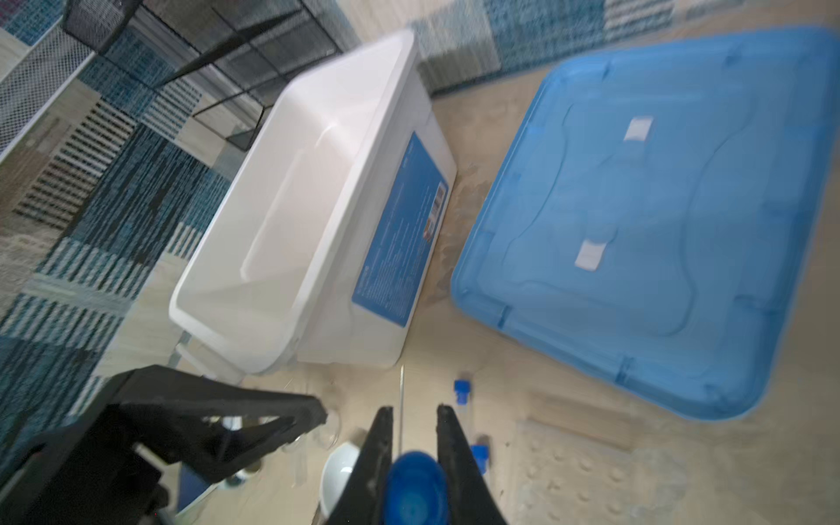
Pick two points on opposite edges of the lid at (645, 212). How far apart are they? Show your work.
True size ≈ 33.5 cm
Endpoints: (595, 376), (698, 39)
Size in the image = √((698 - 595)² + (376 - 39)²) = 352 px
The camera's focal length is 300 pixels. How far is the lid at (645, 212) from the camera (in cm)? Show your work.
Distance = focal length · true size / size in the image = 300 · 33.5 / 352 = 28.6 cm
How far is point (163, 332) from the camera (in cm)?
66.6
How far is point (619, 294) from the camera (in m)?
0.258
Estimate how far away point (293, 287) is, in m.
0.432
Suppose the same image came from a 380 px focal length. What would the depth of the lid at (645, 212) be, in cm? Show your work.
Distance = focal length · true size / size in the image = 380 · 33.5 / 352 = 36.2 cm
